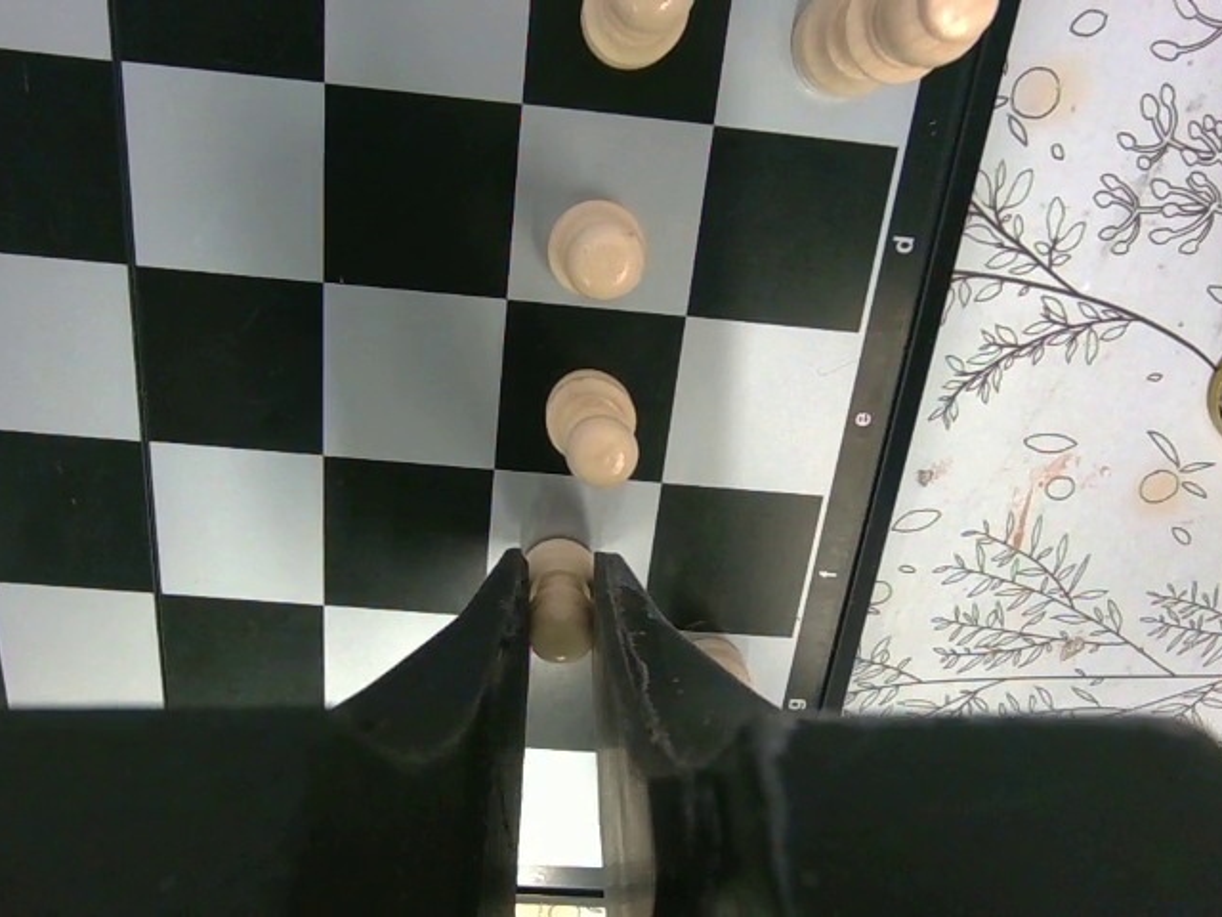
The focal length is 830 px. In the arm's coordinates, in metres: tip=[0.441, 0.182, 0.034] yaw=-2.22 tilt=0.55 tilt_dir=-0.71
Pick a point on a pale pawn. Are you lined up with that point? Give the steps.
Pale pawn: at (562, 608)
Going straight down, the gripper lands at: (564, 569)
Error right in the image ≈ -0.001 m
Error up in the image ≈ -0.001 m
Image right, in the arm's axes = (cos(yaw), sin(yaw)) = (cos(-2.22), sin(-2.22)) = (-0.605, -0.797)
Image up, in the arm's axes = (-sin(yaw), cos(yaw)) = (0.797, -0.605)
Move = error right × image right + error up × image up = -0.001 × (-0.605, -0.797) + (-0.001) × (0.797, -0.605) = (0.000, 0.001) m
Goal = tip + move = (0.441, 0.182) + (0.000, 0.001) = (0.441, 0.183) m
Distance to move = √(0.000² + 0.001²) = 0.001 m
Lined up (within 0.02 m)? 0.001 < 0.02, so yes
